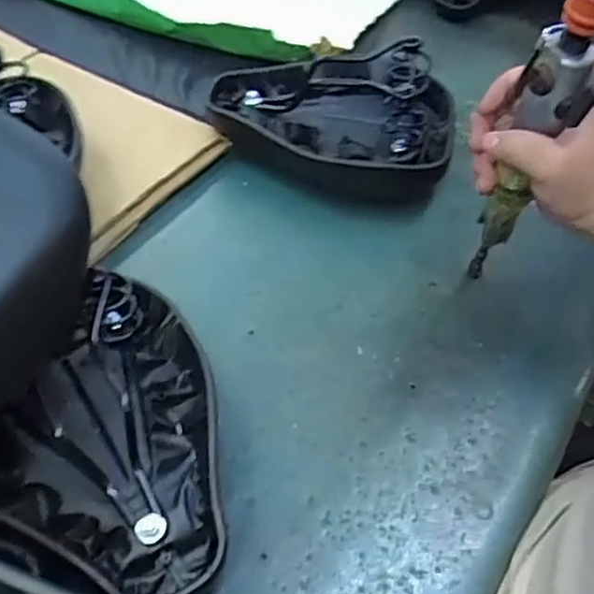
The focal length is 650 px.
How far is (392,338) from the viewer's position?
0.594 metres

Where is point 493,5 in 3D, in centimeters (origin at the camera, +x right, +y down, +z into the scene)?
(28.3, -42.0, 96.3)

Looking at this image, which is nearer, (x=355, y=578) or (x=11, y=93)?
(x=355, y=578)

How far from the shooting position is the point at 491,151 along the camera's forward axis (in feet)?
1.605

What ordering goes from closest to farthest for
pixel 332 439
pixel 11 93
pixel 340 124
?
pixel 332 439 → pixel 11 93 → pixel 340 124

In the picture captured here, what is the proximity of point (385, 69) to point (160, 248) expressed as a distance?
0.302m

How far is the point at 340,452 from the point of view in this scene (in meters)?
0.517

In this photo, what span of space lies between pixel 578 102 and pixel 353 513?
12.97 inches

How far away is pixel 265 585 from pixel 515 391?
0.882ft

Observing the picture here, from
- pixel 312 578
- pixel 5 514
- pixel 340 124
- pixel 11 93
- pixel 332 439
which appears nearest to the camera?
pixel 5 514

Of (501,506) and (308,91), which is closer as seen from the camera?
(501,506)

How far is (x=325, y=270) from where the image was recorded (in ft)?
2.130

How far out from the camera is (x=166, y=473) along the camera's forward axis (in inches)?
17.37

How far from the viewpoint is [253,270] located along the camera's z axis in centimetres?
64.4

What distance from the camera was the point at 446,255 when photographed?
0.656 m

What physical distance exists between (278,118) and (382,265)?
0.655 ft

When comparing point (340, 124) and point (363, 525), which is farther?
point (340, 124)

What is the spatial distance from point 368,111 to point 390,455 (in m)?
0.386

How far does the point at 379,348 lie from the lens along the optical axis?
0.586 m

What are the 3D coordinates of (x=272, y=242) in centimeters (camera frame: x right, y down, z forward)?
(-2.5, -5.5, 66.9)

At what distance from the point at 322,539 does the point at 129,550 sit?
14.0cm

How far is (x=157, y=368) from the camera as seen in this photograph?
0.500m

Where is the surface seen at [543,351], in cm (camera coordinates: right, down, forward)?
(22.3, 4.9, 58.8)
